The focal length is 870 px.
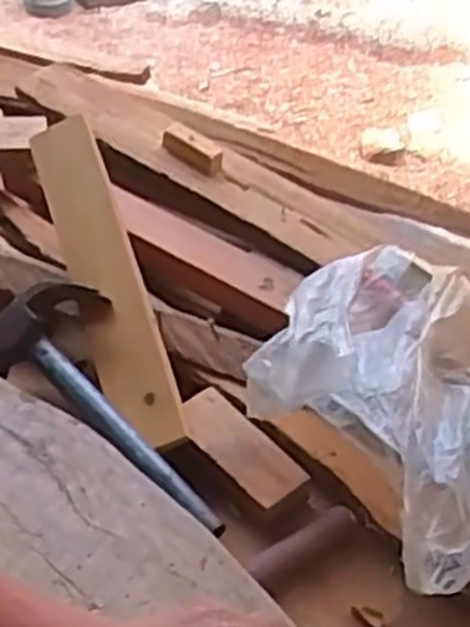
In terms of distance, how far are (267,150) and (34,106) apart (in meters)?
0.220

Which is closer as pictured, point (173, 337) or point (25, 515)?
point (25, 515)

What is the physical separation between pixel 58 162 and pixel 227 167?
0.155 meters

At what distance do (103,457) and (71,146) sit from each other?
11.11 inches

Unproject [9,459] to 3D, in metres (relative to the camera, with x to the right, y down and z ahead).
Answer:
(-0.144, 0.094, 0.546)

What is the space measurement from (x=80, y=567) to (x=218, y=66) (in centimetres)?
245.9

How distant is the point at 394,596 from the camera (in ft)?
1.813

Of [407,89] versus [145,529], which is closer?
[145,529]

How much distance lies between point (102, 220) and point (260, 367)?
0.701ft

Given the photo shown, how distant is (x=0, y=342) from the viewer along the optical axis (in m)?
0.656

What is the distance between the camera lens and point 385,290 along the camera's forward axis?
2.224ft

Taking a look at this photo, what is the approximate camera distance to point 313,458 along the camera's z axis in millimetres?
612

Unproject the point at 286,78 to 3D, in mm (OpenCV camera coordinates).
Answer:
(155, -696, 2757)

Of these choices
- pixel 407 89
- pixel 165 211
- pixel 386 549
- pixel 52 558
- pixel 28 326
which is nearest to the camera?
pixel 52 558

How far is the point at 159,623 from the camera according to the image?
0.407 metres

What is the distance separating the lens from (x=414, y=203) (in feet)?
2.598

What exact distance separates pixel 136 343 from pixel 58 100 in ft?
1.112

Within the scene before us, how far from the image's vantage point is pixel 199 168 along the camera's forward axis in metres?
0.794

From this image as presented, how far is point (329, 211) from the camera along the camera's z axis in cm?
79.3

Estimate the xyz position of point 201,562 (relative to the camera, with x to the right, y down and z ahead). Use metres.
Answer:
(-0.020, 0.148, 0.499)

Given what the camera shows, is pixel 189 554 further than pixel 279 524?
No

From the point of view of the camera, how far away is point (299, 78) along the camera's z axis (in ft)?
9.085

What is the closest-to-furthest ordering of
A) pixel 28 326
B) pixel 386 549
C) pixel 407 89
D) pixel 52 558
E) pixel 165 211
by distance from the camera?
pixel 52 558, pixel 386 549, pixel 28 326, pixel 165 211, pixel 407 89
